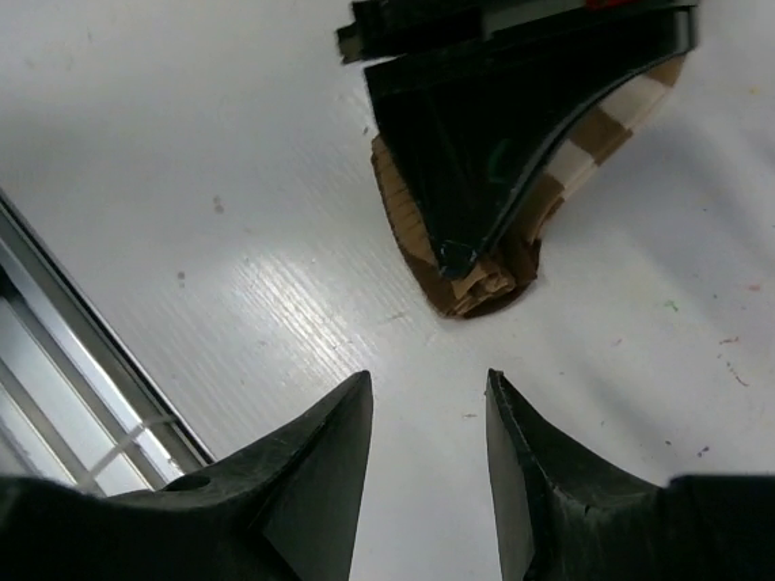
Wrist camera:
With respect to the fingers, the sock at (478, 276) is located on the right.
The sock at (478, 276) lies ahead of the gripper tips, along the gripper axis, by 78 mm.
